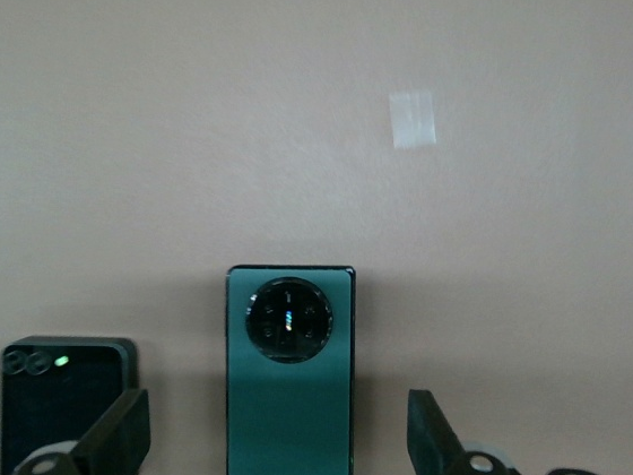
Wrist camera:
pixel <8, 225> distance to camera (inches): 9.9
pixel <148, 45> camera range (inches): 9.7
d(pixel <607, 314>, the small black phone at <55, 405>) (inches): 12.3
